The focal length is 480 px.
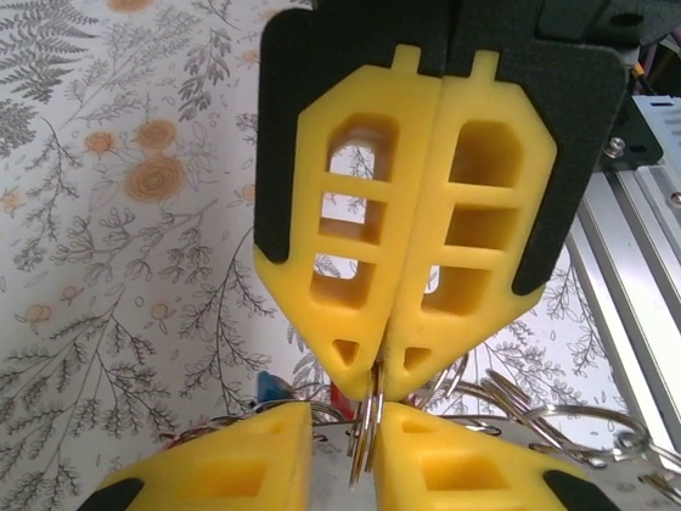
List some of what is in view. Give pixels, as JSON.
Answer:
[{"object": "keyring", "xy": [361, 451]}]

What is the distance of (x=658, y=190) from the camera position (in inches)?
12.25

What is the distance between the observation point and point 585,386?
24.4cm

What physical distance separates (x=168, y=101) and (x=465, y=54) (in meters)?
0.328

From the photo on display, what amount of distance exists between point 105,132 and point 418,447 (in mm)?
335

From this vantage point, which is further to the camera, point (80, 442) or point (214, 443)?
point (80, 442)

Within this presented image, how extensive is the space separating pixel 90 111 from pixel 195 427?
247 millimetres

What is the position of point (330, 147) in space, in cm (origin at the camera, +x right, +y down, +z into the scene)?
(-0.2, -1.8, 7.8)

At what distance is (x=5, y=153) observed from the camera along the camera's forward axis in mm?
319

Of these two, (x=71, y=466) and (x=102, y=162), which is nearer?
(x=71, y=466)

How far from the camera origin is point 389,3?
0.066 m

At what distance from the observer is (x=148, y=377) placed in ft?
0.793

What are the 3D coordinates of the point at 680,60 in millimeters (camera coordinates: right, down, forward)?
(271, -156, 377)

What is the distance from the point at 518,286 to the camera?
0.275ft

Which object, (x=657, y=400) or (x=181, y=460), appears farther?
(x=657, y=400)

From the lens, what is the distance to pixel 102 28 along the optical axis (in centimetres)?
39.3

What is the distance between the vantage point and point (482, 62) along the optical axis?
68mm

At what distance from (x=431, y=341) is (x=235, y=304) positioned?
0.626 ft
